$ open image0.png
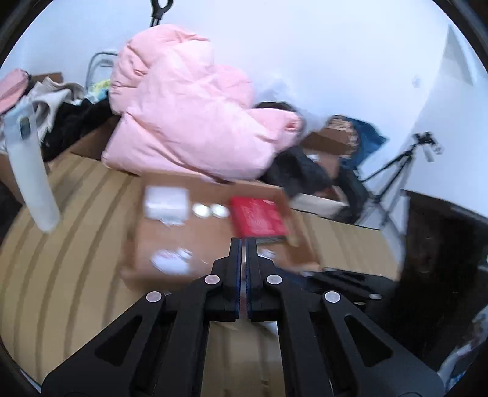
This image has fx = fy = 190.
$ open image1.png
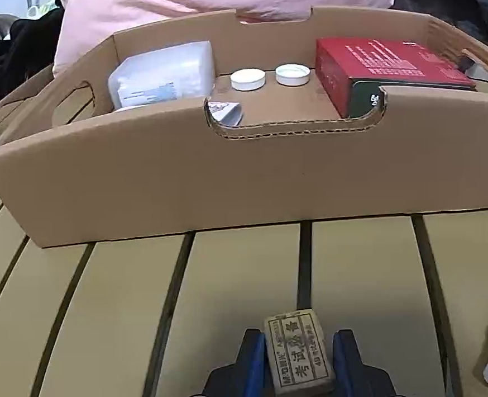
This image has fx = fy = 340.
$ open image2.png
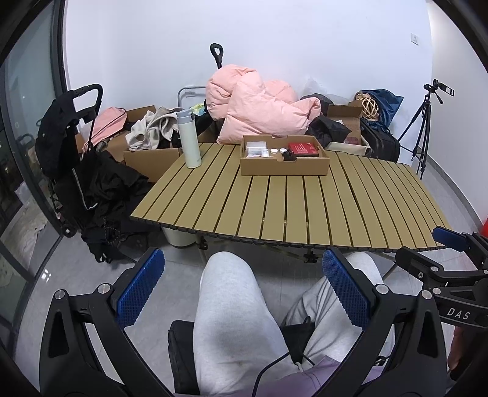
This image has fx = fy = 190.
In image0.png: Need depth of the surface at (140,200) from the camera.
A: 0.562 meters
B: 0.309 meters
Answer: B
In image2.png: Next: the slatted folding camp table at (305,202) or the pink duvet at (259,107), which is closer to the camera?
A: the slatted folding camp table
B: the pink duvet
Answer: A
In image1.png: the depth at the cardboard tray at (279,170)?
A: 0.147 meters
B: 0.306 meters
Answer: A
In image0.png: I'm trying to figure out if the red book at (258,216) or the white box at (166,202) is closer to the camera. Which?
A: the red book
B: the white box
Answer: B
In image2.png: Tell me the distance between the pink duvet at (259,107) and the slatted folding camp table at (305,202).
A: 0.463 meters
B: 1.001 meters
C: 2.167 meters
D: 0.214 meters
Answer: A
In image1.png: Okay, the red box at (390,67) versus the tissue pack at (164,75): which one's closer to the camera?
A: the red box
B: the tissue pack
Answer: A
